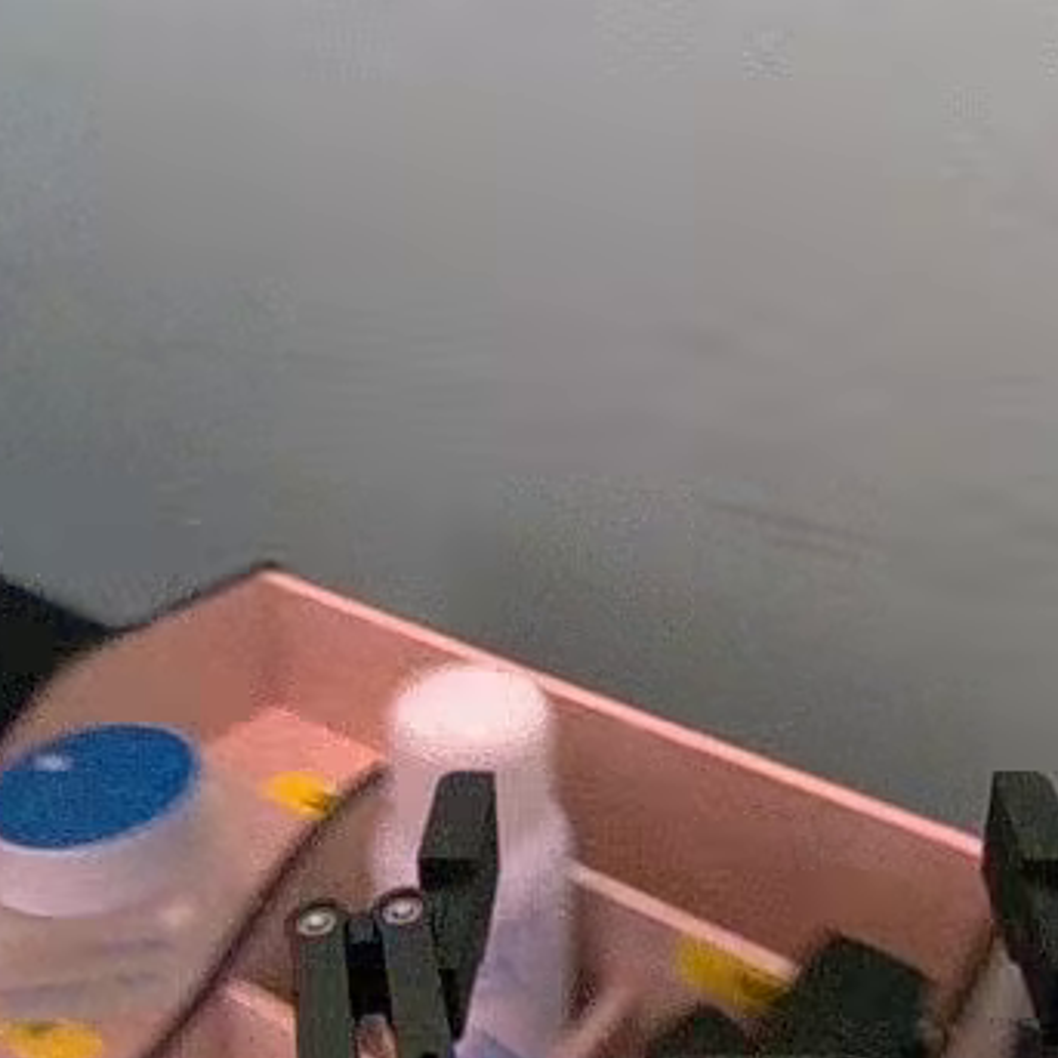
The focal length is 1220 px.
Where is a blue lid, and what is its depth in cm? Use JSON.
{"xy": [94, 781], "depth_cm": 31.3}
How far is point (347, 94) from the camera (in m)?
0.463
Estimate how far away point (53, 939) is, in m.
0.312
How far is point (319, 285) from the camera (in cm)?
50.2
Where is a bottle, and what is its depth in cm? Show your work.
Position in the image: (87, 911)
Opposite edges: (87, 729), (87, 1016)
Size in pixels = 1016 − 729 = 287 px
Actual size ≈ 7.3 cm
Distance = focal length × actual size ÷ size in pixels = 1220 × 7.3 ÷ 287 = 31.0 cm
